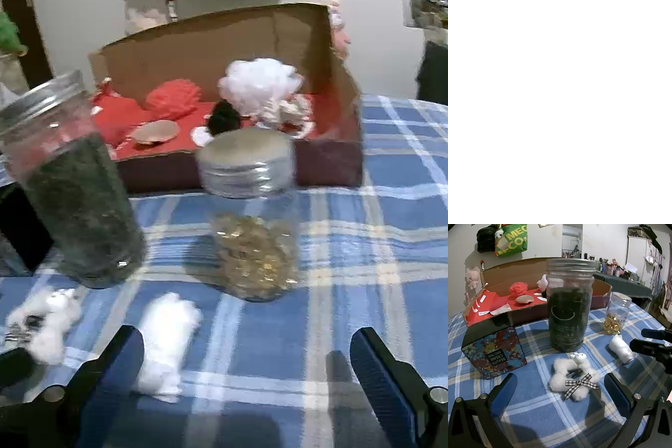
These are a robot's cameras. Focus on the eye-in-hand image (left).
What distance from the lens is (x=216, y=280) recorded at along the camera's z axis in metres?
0.174

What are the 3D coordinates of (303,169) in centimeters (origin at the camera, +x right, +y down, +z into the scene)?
(5.6, -4.0, 21.5)

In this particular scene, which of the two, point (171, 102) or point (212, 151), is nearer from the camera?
point (212, 151)

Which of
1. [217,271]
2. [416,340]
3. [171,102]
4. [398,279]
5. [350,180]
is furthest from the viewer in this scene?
[171,102]

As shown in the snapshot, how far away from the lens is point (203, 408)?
0.377 ft

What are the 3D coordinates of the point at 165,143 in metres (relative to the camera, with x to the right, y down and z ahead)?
(-0.067, -0.093, 0.340)

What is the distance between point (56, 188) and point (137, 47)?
0.382 m

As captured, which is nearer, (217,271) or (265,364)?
(265,364)

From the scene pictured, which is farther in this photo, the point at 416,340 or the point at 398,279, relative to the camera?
the point at 398,279

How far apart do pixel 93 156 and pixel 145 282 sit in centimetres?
8.2

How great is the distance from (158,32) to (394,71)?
42.70 inches

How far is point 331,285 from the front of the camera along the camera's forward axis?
152 mm

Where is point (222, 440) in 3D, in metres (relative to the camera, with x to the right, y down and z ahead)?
(-0.002, 0.087, 0.102)

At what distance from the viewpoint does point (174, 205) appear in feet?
0.793

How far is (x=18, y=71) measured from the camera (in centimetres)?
114.0

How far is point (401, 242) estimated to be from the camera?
16.3 centimetres

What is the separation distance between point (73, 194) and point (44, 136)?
0.119ft

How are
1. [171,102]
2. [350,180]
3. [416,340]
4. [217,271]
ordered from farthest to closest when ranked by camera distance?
[171,102], [350,180], [217,271], [416,340]

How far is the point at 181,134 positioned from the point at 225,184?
256 mm

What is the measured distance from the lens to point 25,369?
121 mm

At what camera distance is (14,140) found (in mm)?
124

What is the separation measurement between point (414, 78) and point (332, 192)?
1237 millimetres

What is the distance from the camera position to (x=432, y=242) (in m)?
0.156
